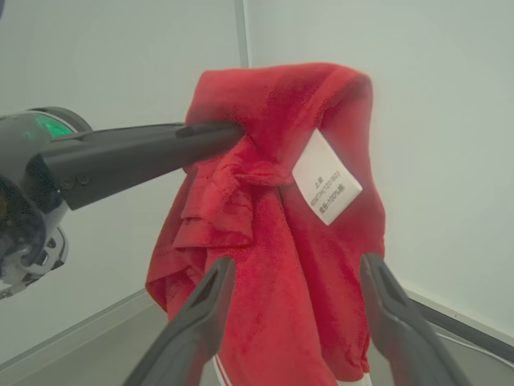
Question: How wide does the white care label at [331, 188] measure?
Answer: About 0.029 meters.

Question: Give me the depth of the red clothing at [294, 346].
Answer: About 0.122 meters.

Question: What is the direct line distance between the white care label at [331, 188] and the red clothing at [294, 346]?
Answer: About 0.064 meters.

